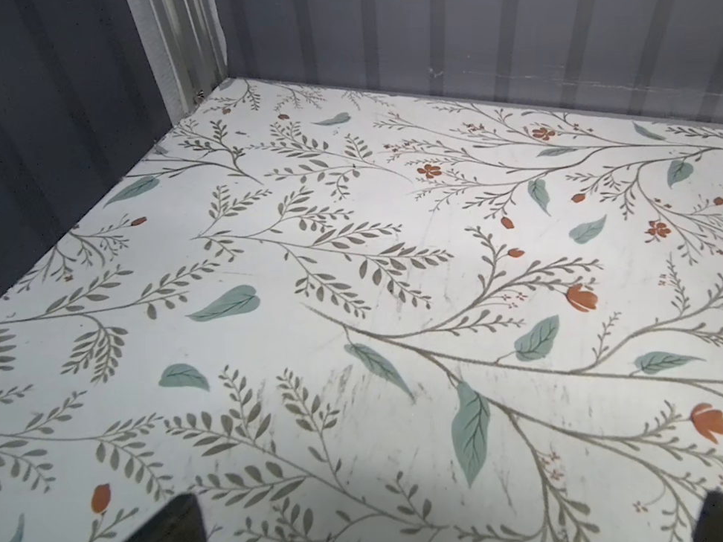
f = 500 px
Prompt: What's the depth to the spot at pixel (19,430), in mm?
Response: 226 millimeters

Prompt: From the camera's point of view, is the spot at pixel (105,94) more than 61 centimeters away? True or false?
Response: False

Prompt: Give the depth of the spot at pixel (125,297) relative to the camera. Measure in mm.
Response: 269 millimeters

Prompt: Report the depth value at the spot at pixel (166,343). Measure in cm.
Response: 24.8 centimeters

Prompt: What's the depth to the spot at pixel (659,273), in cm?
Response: 24.2 centimeters

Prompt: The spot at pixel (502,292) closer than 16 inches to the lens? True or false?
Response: True

